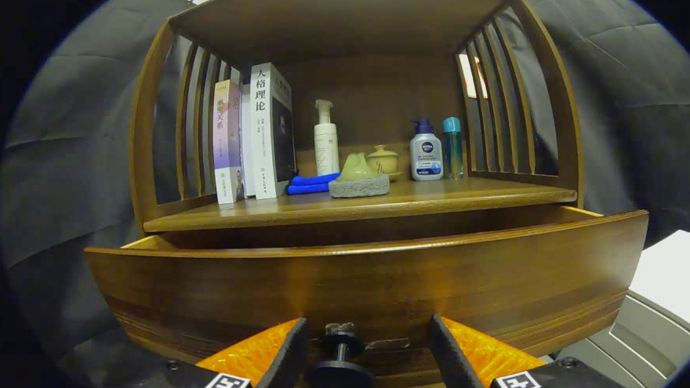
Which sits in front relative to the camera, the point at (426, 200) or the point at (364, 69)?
the point at (426, 200)

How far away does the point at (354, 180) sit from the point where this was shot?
30.2 centimeters

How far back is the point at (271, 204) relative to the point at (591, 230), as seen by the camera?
20.1 centimeters

